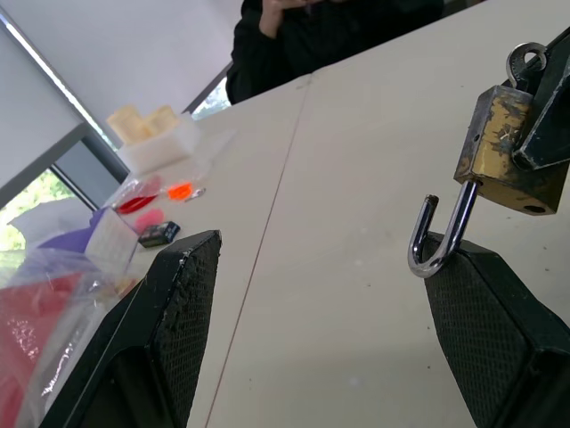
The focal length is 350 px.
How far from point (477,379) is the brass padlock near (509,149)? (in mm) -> That's roughly 49 millimeters.
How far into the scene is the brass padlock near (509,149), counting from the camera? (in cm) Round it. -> 8 centimeters, roughly.
